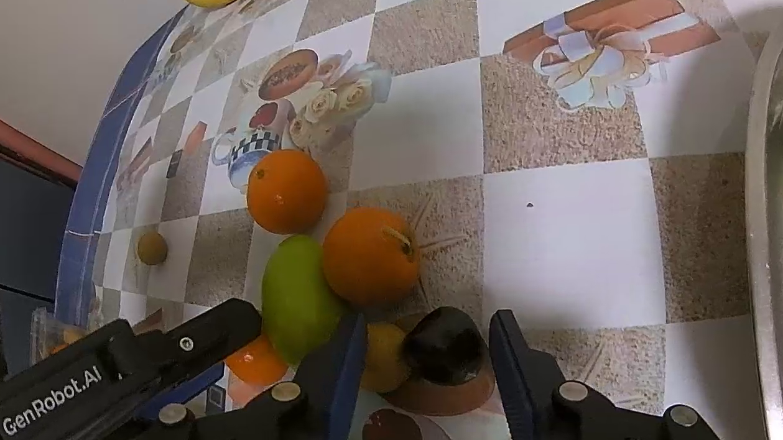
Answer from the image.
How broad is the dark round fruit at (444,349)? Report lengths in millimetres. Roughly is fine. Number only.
25

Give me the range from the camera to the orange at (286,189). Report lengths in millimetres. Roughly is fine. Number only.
158

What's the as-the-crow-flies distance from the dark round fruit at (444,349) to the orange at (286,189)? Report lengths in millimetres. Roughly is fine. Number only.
96

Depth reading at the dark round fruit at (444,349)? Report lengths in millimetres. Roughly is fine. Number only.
116

